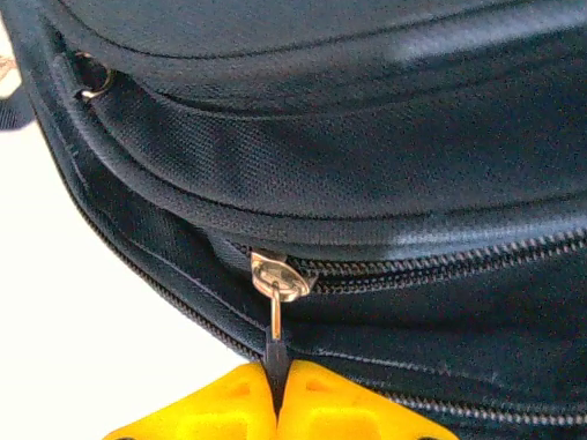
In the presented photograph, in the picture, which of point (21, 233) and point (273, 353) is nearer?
point (273, 353)

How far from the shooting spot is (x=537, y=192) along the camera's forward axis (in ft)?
0.350

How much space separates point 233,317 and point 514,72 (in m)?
0.097

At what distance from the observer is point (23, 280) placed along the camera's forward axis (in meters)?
0.222

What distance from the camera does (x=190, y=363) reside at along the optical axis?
203 millimetres

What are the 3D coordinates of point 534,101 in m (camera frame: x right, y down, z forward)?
(0.056, -0.028, 0.107)

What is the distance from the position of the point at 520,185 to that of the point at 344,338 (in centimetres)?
6.5

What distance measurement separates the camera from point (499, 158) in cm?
10.8

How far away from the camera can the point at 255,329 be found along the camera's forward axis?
0.438 feet

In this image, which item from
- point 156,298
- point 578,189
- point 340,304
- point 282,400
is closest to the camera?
point 282,400

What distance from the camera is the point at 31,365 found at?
22.4 centimetres

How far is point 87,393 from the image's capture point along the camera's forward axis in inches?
8.54

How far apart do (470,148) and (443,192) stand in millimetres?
12

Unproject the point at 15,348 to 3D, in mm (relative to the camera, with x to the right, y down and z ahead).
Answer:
(-144, 67, 226)

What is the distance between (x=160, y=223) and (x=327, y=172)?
5.6 cm

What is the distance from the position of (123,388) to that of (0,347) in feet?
0.247

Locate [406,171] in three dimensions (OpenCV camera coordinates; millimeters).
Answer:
(27, -12, 111)

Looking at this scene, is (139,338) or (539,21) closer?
(539,21)

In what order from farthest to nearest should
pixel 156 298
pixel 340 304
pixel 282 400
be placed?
pixel 156 298 > pixel 340 304 > pixel 282 400

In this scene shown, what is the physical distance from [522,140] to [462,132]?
14 mm

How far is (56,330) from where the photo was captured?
219 millimetres

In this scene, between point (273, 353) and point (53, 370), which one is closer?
point (273, 353)

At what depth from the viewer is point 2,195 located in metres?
0.221
